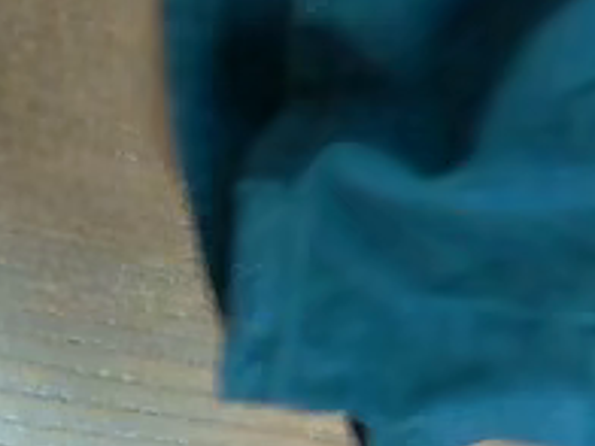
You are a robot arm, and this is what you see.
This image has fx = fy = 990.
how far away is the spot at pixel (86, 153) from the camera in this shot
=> Approximately 9.6 in
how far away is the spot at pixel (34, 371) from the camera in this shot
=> Approximately 9.7 in
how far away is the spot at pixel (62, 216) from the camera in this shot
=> Approximately 9.6 in
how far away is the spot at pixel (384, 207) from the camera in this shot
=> Approximately 10.3 in
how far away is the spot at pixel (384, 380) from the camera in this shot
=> Approximately 10.7 in
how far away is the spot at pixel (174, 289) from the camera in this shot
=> Approximately 10.0 in
